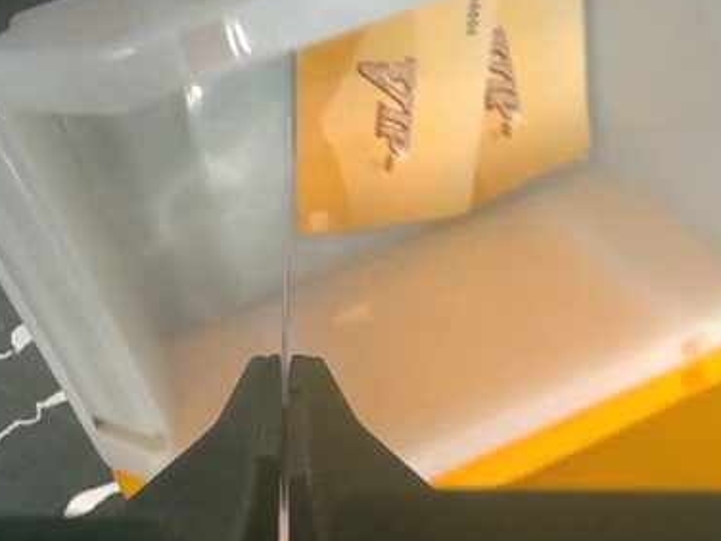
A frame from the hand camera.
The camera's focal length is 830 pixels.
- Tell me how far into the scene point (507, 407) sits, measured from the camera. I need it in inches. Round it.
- 8 in
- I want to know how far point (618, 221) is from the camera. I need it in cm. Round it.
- 24 cm
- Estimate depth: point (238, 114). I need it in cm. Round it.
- 21 cm
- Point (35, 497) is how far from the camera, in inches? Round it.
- 10 in
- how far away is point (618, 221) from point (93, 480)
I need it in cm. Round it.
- 18 cm
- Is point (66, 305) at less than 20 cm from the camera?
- Yep
